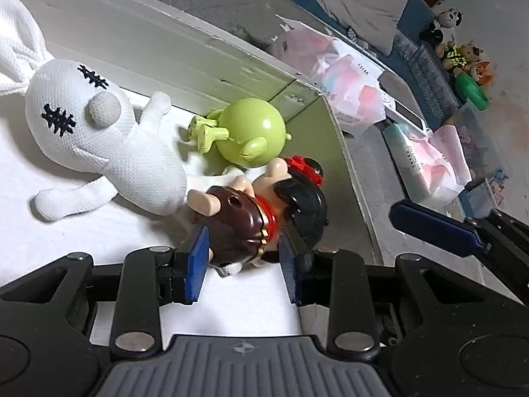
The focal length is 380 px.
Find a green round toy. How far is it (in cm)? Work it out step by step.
Pixel: (250, 129)
Endpoints: (200, 152), (283, 119)
Size in the image = √((283 − 200)² + (152 − 119)²) = 89 px
Actual size ≈ 6.3 cm
Distance = focal length × actual size ÷ size in the image = 380 × 6.3 ÷ 89 = 26.9 cm
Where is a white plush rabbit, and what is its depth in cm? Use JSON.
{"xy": [101, 137], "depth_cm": 17.2}
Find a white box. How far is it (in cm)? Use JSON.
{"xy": [122, 5], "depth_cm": 20.1}
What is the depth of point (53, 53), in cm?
21.5
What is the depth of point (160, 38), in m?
0.225
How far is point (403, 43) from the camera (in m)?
2.197
